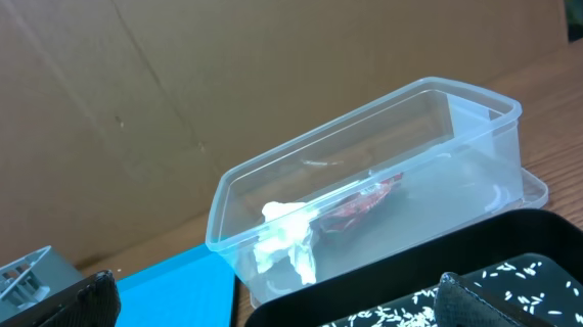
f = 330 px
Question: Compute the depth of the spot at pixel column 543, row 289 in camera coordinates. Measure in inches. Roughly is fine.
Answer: The depth is 10in.

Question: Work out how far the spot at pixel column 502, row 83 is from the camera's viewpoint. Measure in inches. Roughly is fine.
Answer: Depth: 23in.

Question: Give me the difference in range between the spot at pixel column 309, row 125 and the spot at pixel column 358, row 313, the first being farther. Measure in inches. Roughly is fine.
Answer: By about 12in.

